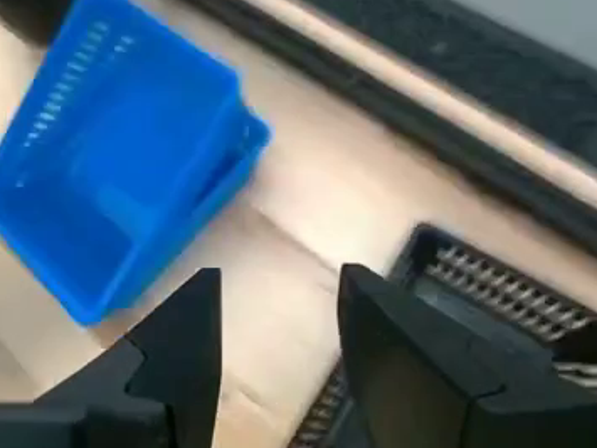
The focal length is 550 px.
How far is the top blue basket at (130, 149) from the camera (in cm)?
34.7
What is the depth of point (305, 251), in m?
0.355
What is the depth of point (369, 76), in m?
0.362
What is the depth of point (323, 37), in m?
0.376
